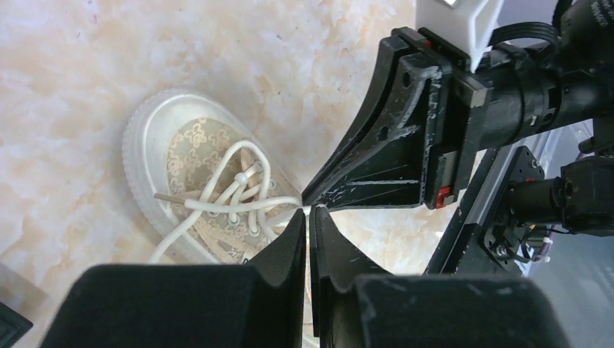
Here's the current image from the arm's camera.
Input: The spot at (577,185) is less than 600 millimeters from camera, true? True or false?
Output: true
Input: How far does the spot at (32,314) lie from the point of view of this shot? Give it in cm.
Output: 20.0 centimeters
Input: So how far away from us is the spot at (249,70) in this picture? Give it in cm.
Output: 29.8 centimeters
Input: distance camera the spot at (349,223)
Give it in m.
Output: 0.329 meters
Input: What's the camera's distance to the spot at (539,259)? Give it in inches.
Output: 18.8 inches
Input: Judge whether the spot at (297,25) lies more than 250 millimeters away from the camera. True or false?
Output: true
